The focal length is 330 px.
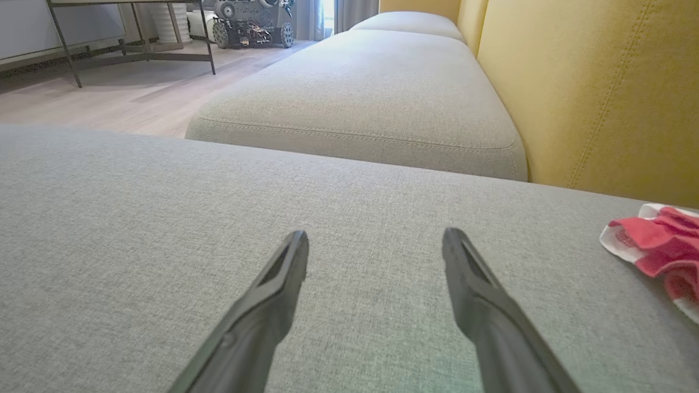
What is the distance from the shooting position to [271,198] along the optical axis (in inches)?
9.79

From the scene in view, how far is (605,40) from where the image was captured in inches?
14.24

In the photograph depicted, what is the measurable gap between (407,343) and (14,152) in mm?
414

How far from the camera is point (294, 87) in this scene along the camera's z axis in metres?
0.593

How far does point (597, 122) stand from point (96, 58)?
10.076 feet

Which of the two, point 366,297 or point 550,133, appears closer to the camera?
point 366,297

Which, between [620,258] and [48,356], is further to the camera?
[620,258]

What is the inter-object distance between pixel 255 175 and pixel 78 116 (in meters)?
1.686

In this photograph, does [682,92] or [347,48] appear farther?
[347,48]

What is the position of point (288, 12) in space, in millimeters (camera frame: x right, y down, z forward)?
(-550, -1661, 3119)

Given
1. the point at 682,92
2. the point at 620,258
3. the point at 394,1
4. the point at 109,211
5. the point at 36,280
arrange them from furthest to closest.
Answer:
the point at 394,1
the point at 682,92
the point at 109,211
the point at 620,258
the point at 36,280

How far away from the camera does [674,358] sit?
0.447ft

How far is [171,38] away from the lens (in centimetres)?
298.6

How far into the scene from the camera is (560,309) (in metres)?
0.160

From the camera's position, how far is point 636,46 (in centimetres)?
33.5

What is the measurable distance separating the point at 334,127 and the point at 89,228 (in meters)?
0.350

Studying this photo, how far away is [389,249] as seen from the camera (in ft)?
0.652

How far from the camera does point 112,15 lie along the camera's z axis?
93.70 inches

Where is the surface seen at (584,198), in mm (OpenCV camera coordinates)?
(208, 1, 280)

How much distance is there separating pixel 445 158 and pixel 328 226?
1.028 ft

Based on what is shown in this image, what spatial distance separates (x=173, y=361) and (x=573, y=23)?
1.875ft

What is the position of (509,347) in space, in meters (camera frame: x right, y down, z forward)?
(0.033, 0.031, 0.066)

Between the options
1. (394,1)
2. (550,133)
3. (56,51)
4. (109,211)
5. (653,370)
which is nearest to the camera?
(653,370)
